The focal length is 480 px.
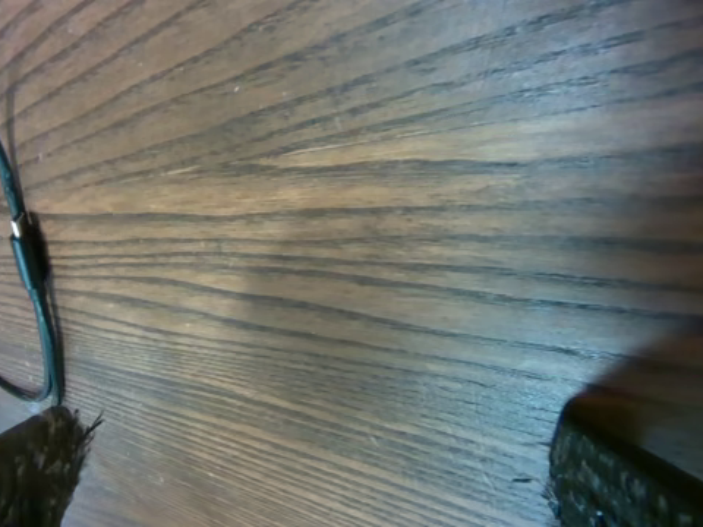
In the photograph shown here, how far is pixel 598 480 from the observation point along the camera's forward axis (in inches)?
3.30

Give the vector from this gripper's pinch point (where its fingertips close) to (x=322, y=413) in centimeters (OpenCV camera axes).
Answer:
(-0.3, 0.8, 3.9)

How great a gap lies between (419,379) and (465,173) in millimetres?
50

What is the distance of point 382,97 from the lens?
0.09 m

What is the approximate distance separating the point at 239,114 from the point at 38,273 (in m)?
0.13

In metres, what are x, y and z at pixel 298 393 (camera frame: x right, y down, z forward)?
(-0.015, 0.037, 0.136)

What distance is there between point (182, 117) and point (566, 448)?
112 mm

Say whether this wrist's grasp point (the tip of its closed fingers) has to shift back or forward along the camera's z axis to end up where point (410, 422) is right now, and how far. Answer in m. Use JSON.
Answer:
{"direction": "forward", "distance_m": 0.024}

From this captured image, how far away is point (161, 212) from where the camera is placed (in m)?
0.13

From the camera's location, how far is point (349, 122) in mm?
94

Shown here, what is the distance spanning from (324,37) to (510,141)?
0.04 meters

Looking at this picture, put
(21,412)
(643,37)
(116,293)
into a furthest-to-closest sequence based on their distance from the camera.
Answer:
(21,412) → (116,293) → (643,37)

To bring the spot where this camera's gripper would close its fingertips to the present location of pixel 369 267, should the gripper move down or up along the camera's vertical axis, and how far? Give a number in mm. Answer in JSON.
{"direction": "up", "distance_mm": 33}

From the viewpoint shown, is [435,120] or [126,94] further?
[126,94]

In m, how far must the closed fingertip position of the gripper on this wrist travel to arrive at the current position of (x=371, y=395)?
0.03

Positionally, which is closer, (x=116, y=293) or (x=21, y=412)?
(x=116, y=293)

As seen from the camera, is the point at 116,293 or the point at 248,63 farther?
the point at 116,293

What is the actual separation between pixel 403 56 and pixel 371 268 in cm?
4.4

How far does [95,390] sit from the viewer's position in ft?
0.68

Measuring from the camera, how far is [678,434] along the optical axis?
87 millimetres

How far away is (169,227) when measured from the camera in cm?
13.4

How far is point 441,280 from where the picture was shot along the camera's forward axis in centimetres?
9.8

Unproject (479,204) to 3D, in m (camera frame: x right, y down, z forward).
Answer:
(0.023, -0.011, 0.088)

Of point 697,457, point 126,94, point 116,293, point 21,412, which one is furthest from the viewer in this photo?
point 21,412

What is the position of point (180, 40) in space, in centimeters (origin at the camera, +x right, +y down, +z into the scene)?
(-3.9, -5.1, 10.5)

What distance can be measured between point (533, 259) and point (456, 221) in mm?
15

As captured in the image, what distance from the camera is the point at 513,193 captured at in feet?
0.28
